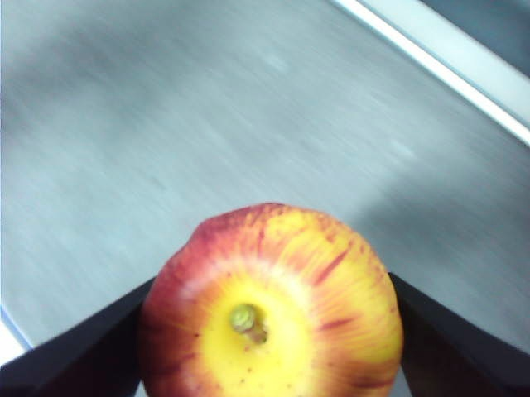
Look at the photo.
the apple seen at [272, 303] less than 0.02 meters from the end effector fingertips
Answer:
no
